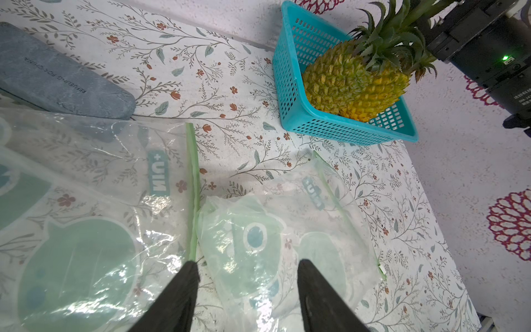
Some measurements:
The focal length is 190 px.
tool-frame up/down offset to the pebbly grey case located at <57, 80>: Up by 7.2cm.
the pebbly grey case located at <57, 80> along-axis offset from fingertips: 17.8cm.
jaw tips to the flatter zip-top bag located at <86, 230> forward along the gripper's axis: 9.4cm.
